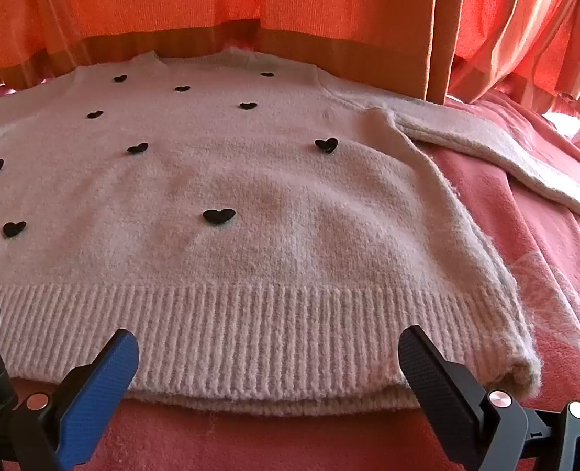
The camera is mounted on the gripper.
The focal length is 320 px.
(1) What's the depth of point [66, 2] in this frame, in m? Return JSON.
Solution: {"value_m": 0.303}
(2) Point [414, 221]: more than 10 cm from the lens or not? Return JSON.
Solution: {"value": true}
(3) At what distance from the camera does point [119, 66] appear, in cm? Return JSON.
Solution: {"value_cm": 41.0}
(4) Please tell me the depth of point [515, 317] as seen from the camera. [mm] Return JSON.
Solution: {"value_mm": 153}
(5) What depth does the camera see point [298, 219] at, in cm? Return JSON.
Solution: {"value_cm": 20.3}
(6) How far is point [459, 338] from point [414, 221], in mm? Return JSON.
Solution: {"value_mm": 93}
